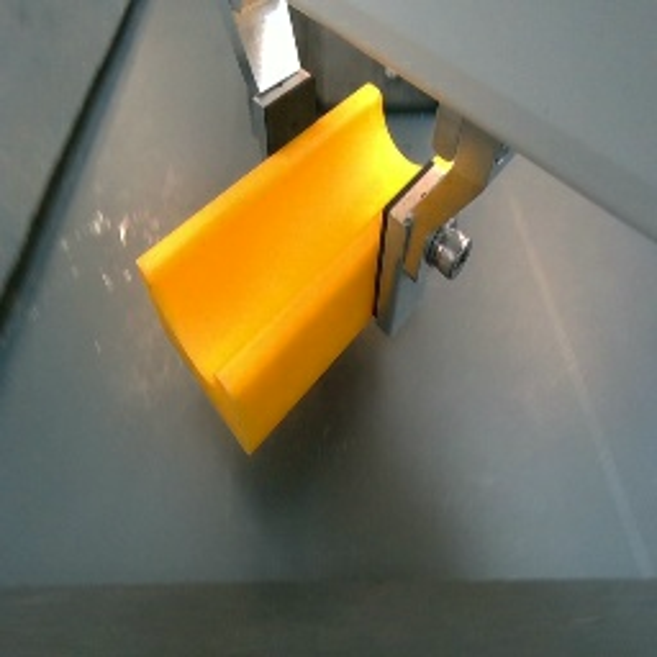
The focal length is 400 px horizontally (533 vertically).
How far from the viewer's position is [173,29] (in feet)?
1.010

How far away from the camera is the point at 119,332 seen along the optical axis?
0.583ft

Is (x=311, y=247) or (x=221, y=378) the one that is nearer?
(x=221, y=378)

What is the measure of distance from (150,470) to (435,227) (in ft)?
0.392

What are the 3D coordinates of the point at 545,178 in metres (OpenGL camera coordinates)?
(0.127, 0.064, -0.226)

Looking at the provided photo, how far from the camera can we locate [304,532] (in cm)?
13.8

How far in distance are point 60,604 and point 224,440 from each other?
0.062 m

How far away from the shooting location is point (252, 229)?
12.0 centimetres

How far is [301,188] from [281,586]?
0.316ft

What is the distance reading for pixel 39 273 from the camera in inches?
7.63

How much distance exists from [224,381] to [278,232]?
0.043 m

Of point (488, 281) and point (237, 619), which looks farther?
point (488, 281)

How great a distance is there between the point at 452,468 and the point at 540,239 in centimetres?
11.1

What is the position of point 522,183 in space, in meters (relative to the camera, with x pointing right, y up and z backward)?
(0.113, 0.061, -0.223)

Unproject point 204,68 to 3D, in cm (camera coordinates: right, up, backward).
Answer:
(-8.3, 13.8, -28.2)

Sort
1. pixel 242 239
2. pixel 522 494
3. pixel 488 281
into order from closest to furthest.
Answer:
pixel 242 239 → pixel 522 494 → pixel 488 281

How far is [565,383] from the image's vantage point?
0.165 m

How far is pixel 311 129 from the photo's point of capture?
138 millimetres

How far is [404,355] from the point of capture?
0.172m

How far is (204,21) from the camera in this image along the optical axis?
0.314m

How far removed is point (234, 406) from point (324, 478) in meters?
0.060

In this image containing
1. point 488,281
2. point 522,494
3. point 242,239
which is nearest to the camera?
point 242,239
